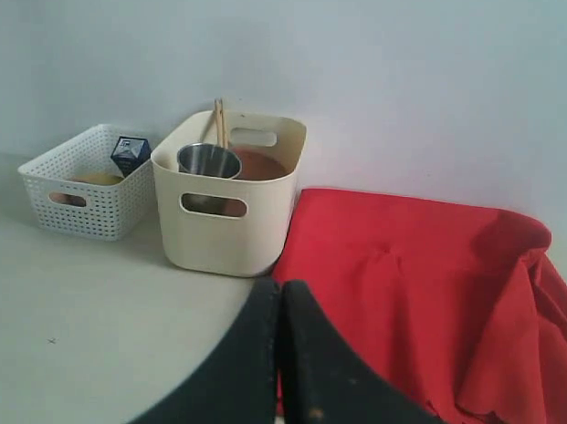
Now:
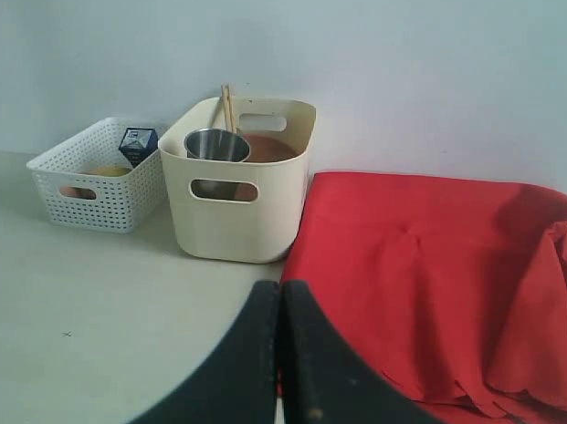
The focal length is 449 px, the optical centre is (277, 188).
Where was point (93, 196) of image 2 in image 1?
[83, 203]
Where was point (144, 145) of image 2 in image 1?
[136, 155]
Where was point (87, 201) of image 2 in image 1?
[76, 208]
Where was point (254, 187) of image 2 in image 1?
[243, 203]
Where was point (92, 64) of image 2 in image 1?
[88, 71]
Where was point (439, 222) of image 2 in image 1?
[420, 244]
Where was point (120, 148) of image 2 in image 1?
[112, 156]
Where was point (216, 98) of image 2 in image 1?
[209, 112]
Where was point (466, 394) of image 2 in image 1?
[437, 415]
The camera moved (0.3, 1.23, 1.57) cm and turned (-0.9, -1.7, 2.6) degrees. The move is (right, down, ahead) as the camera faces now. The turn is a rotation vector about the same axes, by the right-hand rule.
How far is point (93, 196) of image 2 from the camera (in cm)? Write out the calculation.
Same point in image 1: (83, 203)
Lens distortion: small
Corrected for the turn = (83, 203) rotated by (0.9, 1.7, -2.6) degrees = (99, 204)
Shift in y = 204 - 196 = 8 px, too small to triangulate
Depth ≈ 60.2 cm
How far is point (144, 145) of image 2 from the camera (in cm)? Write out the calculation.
Same point in image 1: (136, 155)
Lens distortion: small
Corrected for the turn = (136, 155) rotated by (0.9, 1.7, -2.6) degrees = (149, 154)
Shift in y = 154 - 145 = 9 px, too small to triangulate
Depth ≈ 64.7 cm
